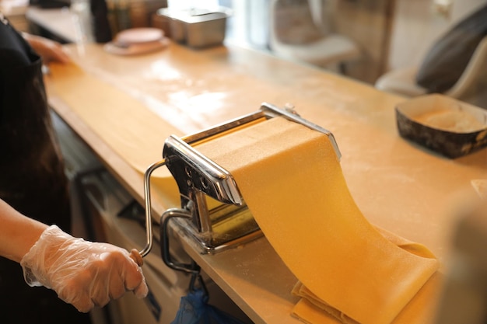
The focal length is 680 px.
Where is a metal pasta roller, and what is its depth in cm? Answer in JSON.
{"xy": [210, 188], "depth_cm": 85.6}
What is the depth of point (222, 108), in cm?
126.7
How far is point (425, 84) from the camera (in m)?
1.786
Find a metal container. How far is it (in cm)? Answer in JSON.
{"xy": [195, 26], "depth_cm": 158.8}
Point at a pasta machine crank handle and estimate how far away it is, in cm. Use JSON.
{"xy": [148, 214], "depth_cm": 92.8}
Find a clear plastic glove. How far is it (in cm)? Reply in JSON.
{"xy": [82, 270], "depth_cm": 82.3}
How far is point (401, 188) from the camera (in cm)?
101.8
